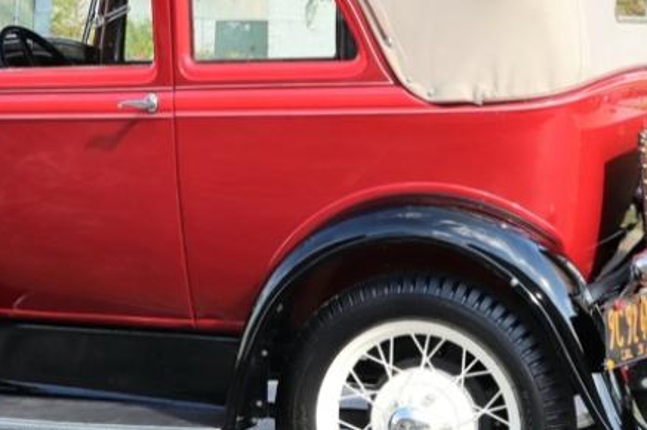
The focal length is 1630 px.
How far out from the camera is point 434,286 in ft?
15.4

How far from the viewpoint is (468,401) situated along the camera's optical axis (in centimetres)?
473

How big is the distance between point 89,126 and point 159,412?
0.92 meters

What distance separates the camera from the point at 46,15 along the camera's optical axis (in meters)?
6.74

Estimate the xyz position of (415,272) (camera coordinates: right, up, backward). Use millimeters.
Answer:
(262, -164, -4767)

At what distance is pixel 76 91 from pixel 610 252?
175 cm

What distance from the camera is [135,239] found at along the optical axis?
513 cm

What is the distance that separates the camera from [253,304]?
4986mm

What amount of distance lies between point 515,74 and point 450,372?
88 centimetres

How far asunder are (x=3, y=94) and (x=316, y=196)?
1.13 meters

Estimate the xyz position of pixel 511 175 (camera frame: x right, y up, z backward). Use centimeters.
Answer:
(53, 11, -475)

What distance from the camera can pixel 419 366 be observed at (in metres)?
4.77

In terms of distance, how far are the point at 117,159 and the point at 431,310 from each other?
3.70ft

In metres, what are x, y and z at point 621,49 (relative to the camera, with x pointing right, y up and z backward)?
(0.92, 0.51, -5.20)

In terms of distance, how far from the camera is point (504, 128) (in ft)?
15.6

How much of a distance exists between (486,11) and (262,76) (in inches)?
27.4

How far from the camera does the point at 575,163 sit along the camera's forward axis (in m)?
4.78

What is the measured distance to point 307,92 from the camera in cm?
491
